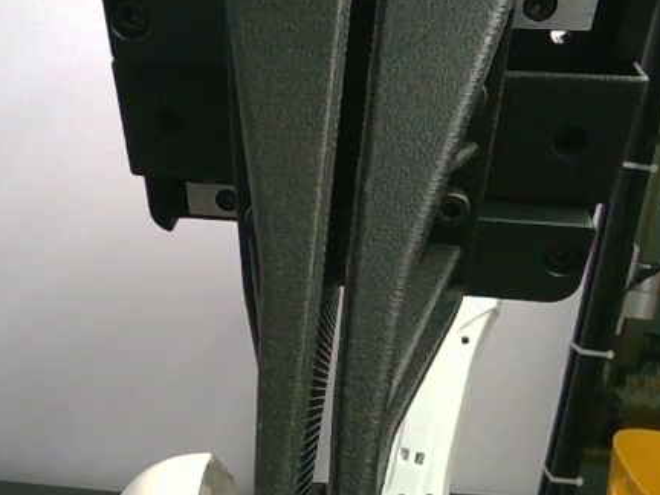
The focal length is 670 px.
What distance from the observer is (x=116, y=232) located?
0.724 m

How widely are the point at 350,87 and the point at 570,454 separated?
76.8cm

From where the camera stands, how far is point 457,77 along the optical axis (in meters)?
0.098

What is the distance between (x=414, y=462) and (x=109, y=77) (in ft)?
1.639

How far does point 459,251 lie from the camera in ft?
0.436

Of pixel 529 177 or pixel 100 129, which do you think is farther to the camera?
pixel 100 129

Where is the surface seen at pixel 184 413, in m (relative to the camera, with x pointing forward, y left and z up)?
(0.766, 0.173, -0.196)

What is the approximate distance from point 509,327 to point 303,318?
2.339 feet

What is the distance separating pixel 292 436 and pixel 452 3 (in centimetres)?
6.6

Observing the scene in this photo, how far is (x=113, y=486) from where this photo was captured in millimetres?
777

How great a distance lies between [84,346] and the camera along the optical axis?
74.4 centimetres

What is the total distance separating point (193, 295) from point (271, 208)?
66.4cm

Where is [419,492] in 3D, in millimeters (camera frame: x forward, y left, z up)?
(440, -59, -165)

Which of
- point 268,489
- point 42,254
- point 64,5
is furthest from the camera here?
point 42,254

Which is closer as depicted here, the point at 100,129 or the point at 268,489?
the point at 268,489

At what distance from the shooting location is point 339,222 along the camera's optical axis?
10.9 cm

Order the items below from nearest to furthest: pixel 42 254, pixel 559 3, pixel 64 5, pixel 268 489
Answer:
pixel 268 489
pixel 559 3
pixel 64 5
pixel 42 254

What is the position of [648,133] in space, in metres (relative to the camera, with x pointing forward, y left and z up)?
(0.704, -0.321, 0.114)

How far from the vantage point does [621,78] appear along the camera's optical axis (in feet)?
0.409

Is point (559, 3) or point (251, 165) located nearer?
point (251, 165)

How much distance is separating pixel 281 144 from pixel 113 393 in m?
0.727

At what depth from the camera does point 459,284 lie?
0.138m

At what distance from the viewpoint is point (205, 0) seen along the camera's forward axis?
117 mm
